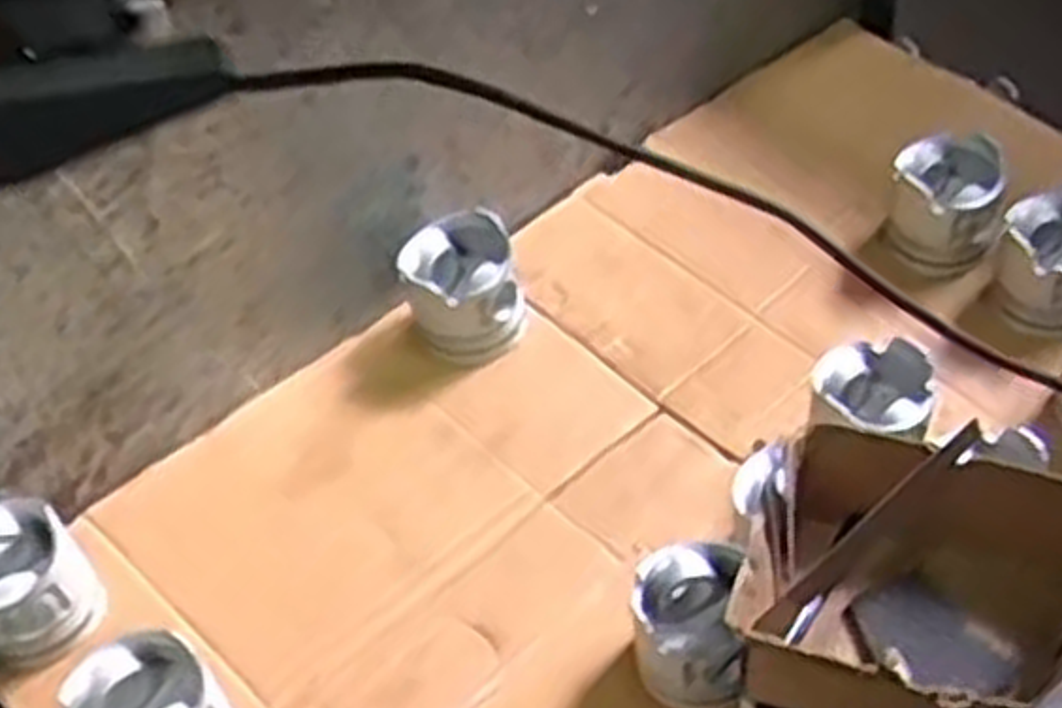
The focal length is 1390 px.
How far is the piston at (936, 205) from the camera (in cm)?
119.0
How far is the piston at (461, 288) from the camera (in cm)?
113.6
